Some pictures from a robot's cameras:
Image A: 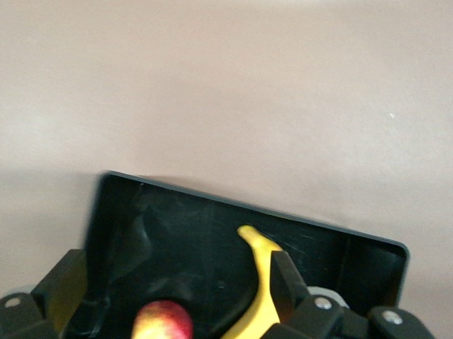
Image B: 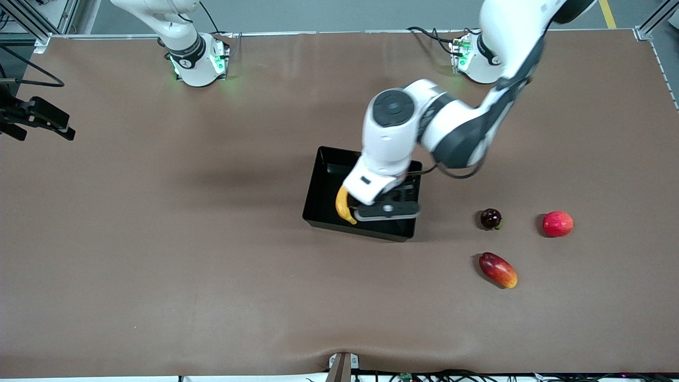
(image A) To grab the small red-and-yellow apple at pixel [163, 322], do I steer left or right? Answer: Left.
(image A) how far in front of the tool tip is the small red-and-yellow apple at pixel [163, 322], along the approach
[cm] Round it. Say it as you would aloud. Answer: Seventeen centimetres.
